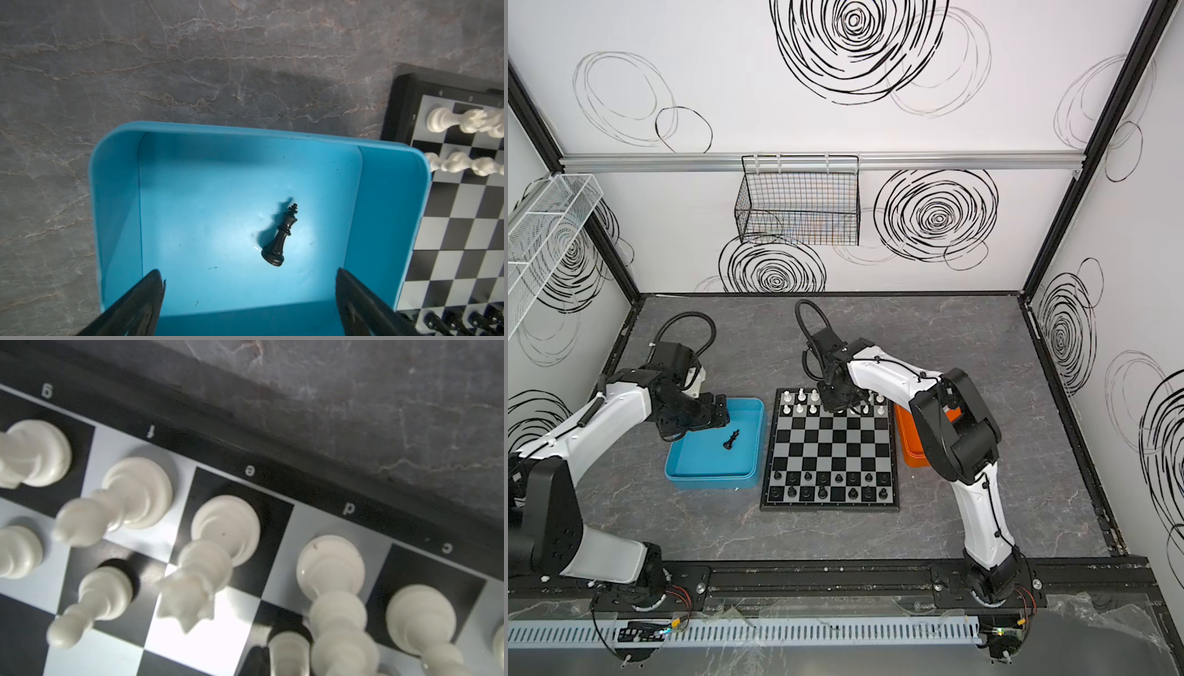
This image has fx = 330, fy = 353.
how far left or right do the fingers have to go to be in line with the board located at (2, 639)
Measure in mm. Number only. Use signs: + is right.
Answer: -98
